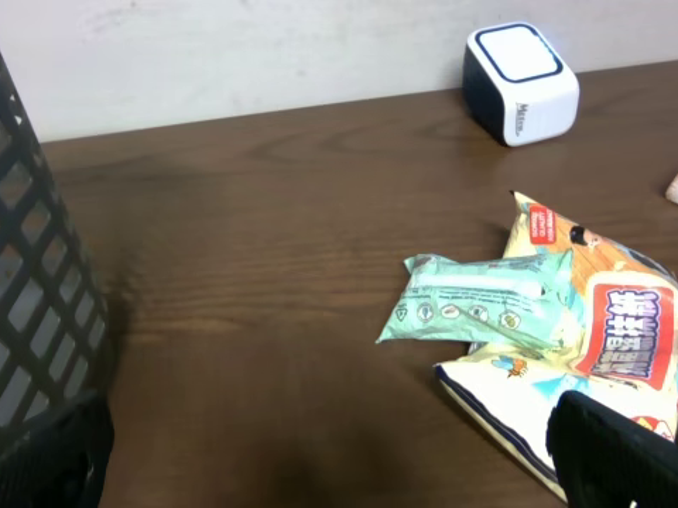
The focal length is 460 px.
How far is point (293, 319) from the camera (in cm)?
35.0
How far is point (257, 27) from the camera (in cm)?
53.0
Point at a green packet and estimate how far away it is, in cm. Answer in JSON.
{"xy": [490, 301], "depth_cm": 28.4}
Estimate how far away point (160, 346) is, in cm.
34.3
